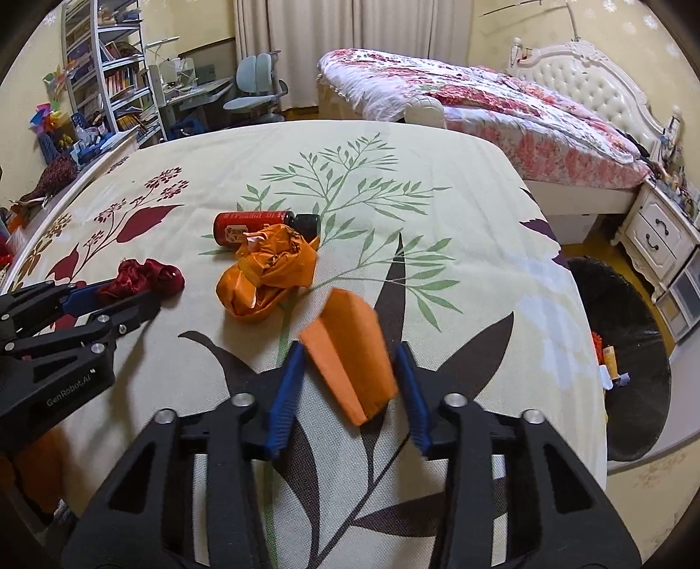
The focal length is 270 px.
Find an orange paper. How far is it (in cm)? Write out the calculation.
Position in the image: (344, 340)
Edge pixels: (320, 373), (382, 335)
Size in the image = sqrt((382 - 320)**2 + (373 - 335)**2) = 73 px
Real size ~ 3.0 cm
Depth = focal length * real size / size in the image = 270 * 3.0 / 73 = 11.1 cm
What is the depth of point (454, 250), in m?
0.176
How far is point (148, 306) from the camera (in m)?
0.131
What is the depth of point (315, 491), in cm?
8.7
